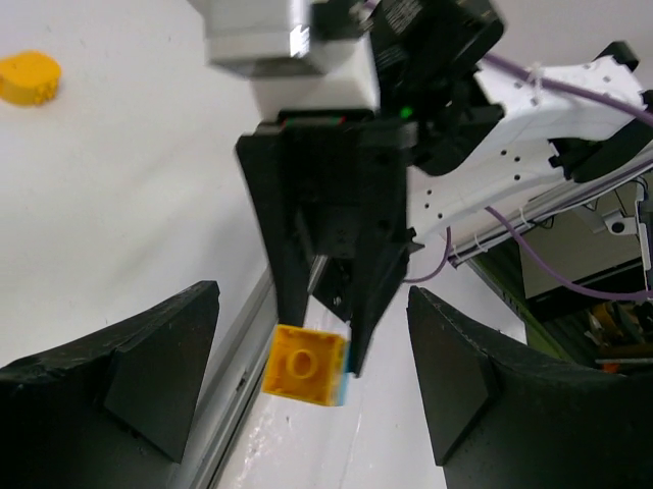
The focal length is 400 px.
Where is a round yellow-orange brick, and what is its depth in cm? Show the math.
Position in the image: (30, 77)
Edges: (31, 51), (31, 105)
Apparent span = 105 - 51 = 54 px
Real span: about 5.8 cm
Depth = focal length * real span / apparent span = 400 * 5.8 / 54 = 43.0 cm
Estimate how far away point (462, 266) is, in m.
0.95
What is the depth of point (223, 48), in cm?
14.9
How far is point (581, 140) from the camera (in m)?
0.43
